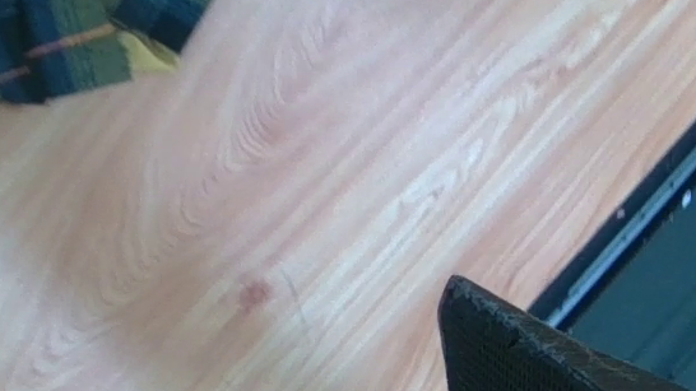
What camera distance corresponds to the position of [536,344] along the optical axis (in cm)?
11.5

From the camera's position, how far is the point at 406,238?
0.414m

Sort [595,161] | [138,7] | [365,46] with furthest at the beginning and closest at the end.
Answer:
[595,161], [365,46], [138,7]

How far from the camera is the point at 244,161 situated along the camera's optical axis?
37.9 cm

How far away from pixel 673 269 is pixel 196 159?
0.859 ft

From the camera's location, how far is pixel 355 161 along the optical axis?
15.69 inches

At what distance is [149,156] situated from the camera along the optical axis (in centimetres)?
36.3

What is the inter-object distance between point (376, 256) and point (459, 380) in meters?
0.269

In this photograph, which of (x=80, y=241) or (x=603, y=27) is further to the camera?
(x=603, y=27)

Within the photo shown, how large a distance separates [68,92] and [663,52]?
29.8 centimetres

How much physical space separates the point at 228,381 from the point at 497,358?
28.9 centimetres

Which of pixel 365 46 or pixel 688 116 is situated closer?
pixel 365 46

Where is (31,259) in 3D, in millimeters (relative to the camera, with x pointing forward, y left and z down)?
(352, 141, 29)

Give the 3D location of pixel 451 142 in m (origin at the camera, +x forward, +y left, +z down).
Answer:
(0.415, -0.048, -0.026)

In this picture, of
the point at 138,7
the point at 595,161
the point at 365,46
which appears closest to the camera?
the point at 138,7

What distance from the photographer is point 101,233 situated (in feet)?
1.185

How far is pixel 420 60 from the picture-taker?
0.402 m

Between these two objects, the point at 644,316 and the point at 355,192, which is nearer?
the point at 355,192

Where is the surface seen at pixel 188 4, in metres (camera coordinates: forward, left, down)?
(0.348, 0.069, -0.082)

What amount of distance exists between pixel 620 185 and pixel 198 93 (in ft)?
0.736

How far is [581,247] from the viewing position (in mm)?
450

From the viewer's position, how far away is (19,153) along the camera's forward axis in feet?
1.126

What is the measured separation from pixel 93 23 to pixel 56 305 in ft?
0.425
